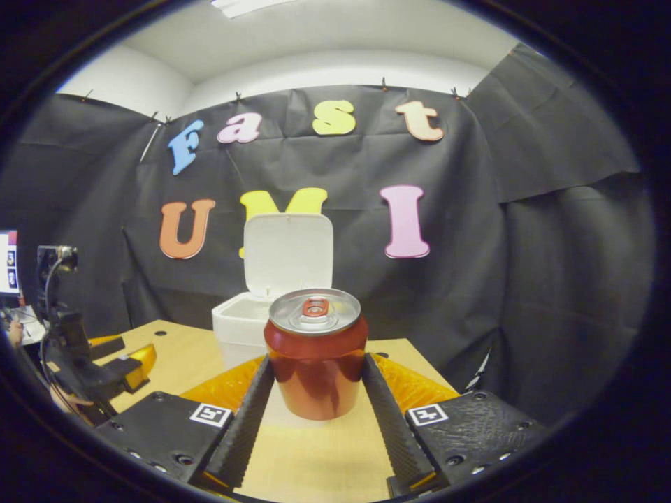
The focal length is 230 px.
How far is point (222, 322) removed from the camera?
0.27m

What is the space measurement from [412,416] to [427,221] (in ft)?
2.68

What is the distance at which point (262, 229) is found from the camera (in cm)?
45.5

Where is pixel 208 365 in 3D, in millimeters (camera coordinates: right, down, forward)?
(-378, 391, 509)

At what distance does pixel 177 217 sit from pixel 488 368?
5.281 feet

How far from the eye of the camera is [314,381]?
106mm

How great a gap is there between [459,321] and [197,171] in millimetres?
1371

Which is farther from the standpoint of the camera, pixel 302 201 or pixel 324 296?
pixel 302 201

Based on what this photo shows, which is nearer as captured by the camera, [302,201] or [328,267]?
[328,267]

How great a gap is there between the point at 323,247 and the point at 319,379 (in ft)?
1.24

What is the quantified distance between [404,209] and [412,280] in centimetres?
30.2

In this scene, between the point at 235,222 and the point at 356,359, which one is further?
the point at 235,222

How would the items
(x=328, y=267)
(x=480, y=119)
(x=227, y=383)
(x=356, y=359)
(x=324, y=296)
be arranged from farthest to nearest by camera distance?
(x=480, y=119) > (x=328, y=267) > (x=324, y=296) > (x=356, y=359) > (x=227, y=383)

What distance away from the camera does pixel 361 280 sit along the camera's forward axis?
31.58 inches

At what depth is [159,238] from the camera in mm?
801

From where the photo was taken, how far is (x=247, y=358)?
0.906ft

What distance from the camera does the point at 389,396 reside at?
8.5cm

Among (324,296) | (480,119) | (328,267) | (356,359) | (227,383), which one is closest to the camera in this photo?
(227,383)

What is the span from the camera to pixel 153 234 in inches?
31.24

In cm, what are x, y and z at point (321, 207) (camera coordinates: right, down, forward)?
(-5.0, -18.8, 83.0)

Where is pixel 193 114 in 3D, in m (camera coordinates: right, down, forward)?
(-0.808, -0.928, 0.862)

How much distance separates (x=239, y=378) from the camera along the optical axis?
9.8 cm

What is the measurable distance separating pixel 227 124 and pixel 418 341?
1.45 metres
